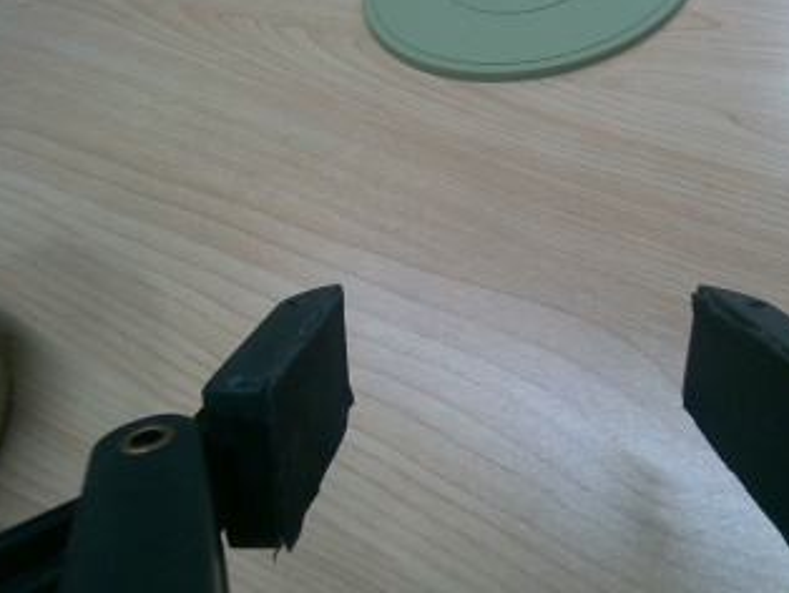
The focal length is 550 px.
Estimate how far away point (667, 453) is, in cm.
14.5
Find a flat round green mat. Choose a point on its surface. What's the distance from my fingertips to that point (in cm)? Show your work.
Where the fingertips would meet: at (512, 322), depth ≈ 11.2 cm
Flat round green mat: at (523, 26), depth ≈ 23.8 cm
Forward = object depth - fingertip depth = 23.8 - 11.2 = 12.6 cm
Right of the fingertips ≈ 1.5 cm
Down from the fingertips ≈ -12.2 cm
Total distance = sqrt(forward^2 + right^2 + down^2) = sqrt(12.6^2 + 1.5^2 + (-12.2)^2) = 17.6 cm
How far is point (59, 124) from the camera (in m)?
0.27
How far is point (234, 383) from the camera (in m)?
0.07
